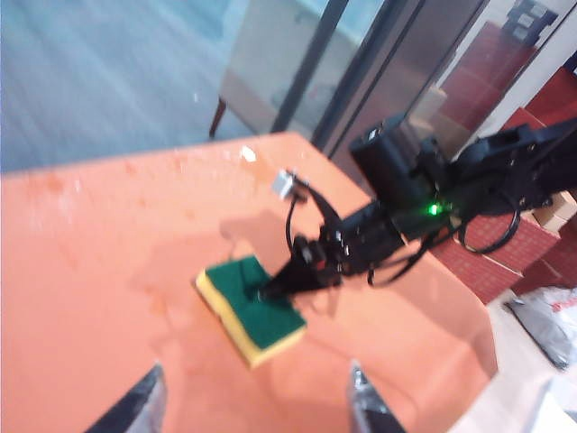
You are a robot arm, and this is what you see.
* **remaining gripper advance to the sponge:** 22.5 cm
